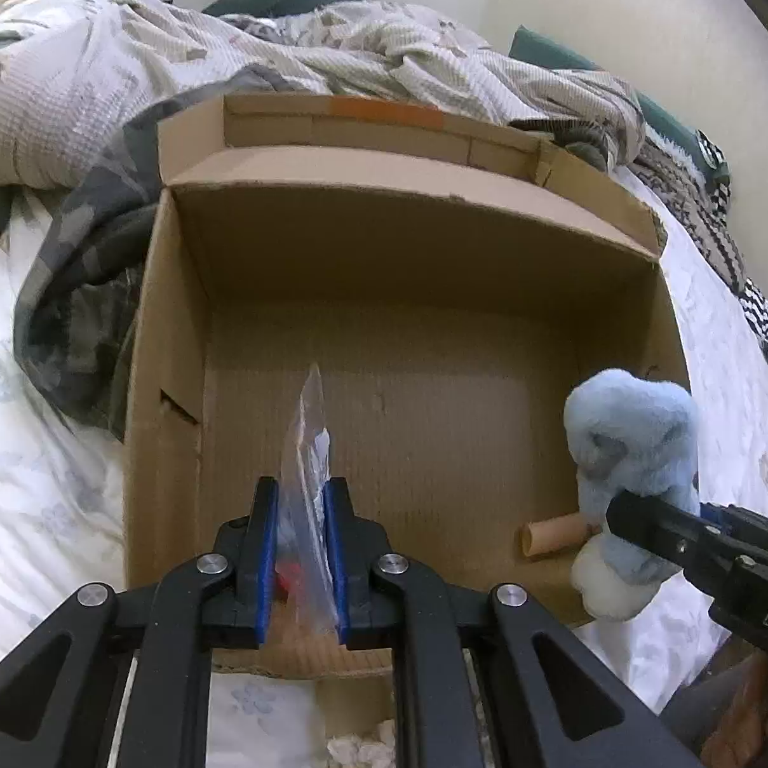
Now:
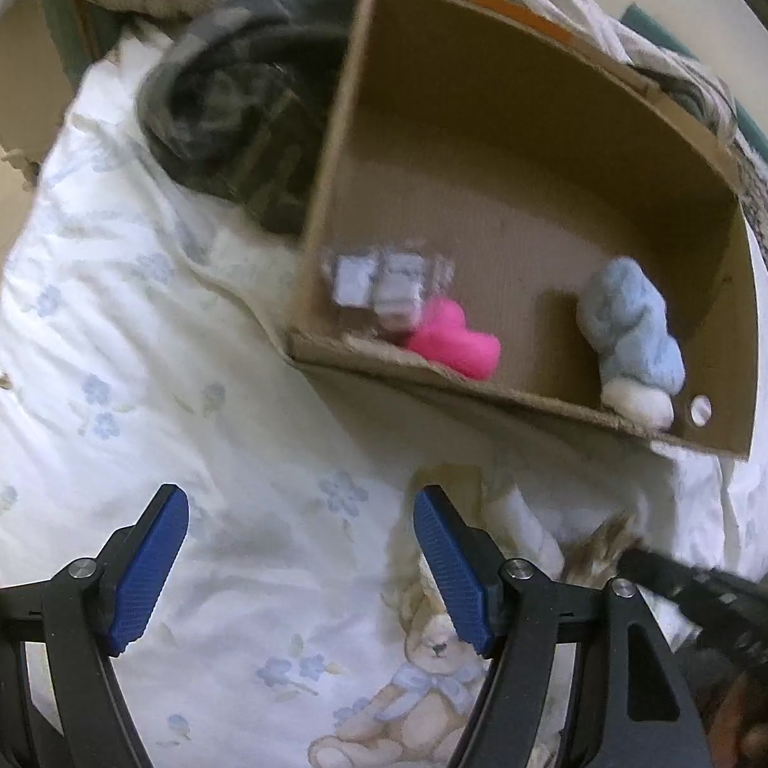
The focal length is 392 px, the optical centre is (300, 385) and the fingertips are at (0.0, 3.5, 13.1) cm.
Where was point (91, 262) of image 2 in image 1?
[7, 511]
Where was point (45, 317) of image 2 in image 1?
out of view
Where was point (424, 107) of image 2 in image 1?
[280, 290]
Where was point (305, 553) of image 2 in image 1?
[237, 742]
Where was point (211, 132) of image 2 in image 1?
[74, 373]
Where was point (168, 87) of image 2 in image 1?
[26, 333]
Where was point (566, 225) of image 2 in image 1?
[459, 370]
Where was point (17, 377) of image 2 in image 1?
out of view
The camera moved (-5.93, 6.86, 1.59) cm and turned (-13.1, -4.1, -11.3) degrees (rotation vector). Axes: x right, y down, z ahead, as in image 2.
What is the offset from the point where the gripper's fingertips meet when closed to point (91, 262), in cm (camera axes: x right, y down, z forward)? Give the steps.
In image 1: (7, 511)
Lens distortion: too large to triangulate
Depth by eye ≈ 19.8 cm
Right of the camera ≈ -12.3 cm
Down from the camera ≈ -7.2 cm
Offset = (right, down, depth) - fingertips = (-12.3, -7.2, 19.8) - (0.0, 3.5, 13.1) = (-12.3, -10.7, 6.7) cm
Between the fingers? no
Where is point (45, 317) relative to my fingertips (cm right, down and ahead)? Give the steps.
In image 1: out of view, so can't triangulate
Depth by eye ≈ 19.0 cm
Right of the camera ≈ -14.8 cm
Down from the camera ≈ -3.9 cm
Offset = (right, down, depth) - fingertips = (-14.8, -3.9, 19.0) - (0.0, 3.5, 13.1) = (-14.8, -7.4, 5.9) cm
Between the fingers? no
